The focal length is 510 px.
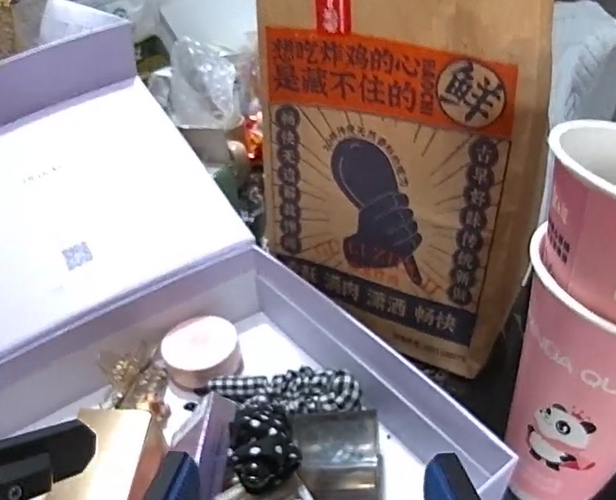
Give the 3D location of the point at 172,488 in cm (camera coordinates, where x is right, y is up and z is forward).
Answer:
(-3.0, -5.1, 9.8)

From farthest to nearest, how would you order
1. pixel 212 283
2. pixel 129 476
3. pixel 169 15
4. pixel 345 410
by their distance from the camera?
pixel 169 15
pixel 212 283
pixel 345 410
pixel 129 476

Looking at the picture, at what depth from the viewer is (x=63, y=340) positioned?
0.286 meters

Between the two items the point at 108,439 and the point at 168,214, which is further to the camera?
the point at 168,214

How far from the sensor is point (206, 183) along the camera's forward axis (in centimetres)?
36.9

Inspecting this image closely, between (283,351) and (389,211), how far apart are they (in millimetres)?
119

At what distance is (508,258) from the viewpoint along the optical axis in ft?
0.842

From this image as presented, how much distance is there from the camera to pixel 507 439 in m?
0.229

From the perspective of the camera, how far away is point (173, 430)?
0.917ft

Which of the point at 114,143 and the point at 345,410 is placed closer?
the point at 345,410

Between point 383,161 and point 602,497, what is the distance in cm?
22.2

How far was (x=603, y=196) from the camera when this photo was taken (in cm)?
13.5

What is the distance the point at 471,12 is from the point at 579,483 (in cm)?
22.1

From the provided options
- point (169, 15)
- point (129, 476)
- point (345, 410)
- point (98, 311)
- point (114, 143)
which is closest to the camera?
point (129, 476)

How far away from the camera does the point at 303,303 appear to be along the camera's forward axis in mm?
313

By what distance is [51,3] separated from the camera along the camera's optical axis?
1.761 feet

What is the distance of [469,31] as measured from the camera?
0.209 m

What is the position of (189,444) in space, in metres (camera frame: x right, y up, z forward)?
(-0.058, -0.093, 0.229)

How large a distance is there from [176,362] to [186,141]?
0.201 m

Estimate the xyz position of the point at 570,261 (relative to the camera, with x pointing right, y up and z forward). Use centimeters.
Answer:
(8.9, -0.1, 15.8)

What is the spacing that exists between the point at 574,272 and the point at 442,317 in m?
0.143

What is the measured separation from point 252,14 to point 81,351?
2.785ft

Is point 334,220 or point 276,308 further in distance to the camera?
point 276,308
